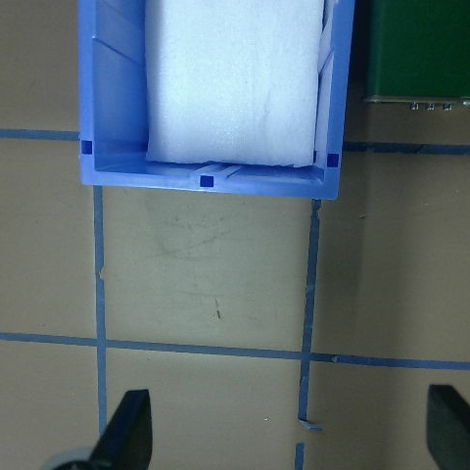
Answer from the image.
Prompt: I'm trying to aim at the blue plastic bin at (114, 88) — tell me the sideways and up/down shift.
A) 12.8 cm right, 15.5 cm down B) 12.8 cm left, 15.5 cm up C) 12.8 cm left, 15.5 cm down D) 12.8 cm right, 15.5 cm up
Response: B

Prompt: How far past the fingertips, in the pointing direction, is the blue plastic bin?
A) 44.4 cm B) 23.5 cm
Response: B

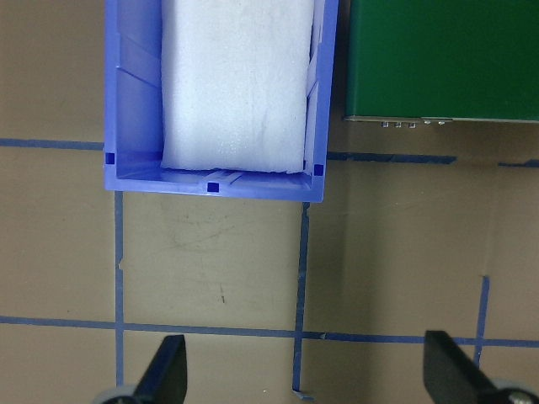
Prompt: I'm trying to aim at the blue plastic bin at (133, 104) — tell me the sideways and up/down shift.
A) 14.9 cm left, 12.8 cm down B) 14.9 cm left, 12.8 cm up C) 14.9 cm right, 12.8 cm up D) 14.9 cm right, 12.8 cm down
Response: B

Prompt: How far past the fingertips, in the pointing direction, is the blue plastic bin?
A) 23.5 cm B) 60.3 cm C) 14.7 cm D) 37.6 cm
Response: A

